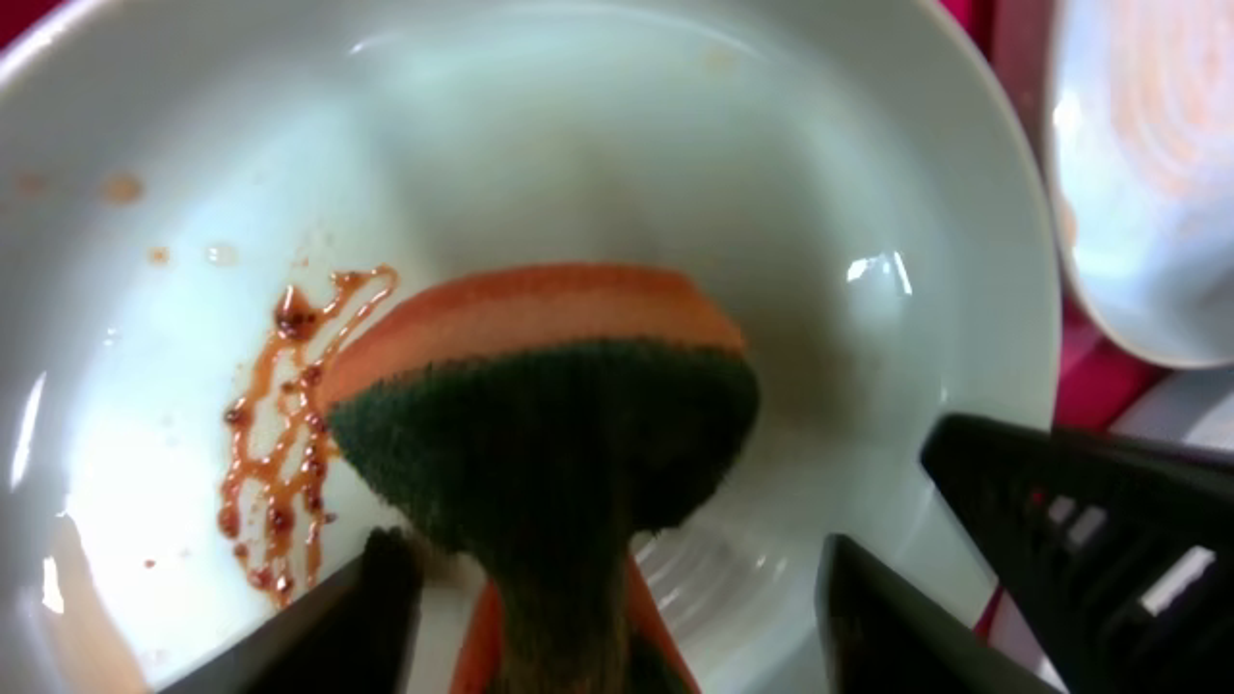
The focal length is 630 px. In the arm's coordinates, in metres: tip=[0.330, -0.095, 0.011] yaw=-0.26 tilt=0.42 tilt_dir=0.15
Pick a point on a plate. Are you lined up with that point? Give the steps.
Plate: at (768, 145)
Spot straight below the gripper: (572, 504)
Gap right in the image ~ 0.036 m
Gap up in the image ~ 0.062 m
Image right, in the arm's axes = (cos(yaw), sin(yaw)) = (cos(-0.26), sin(-0.26)) = (0.966, -0.257)
Image up, in the arm's axes = (-sin(yaw), cos(yaw)) = (0.257, 0.966)
Move = gap right * image right + gap up * image up = 0.036 * (0.966, -0.257) + 0.062 * (0.257, 0.966) = (0.051, 0.051) m
Goal = tip + move = (0.330, -0.095) + (0.051, 0.051) = (0.381, -0.044) m
Distance to move = sqrt(0.051**2 + 0.051**2) = 0.072 m
Lined up (within 0.02 m)? 0.072 >= 0.02, so no
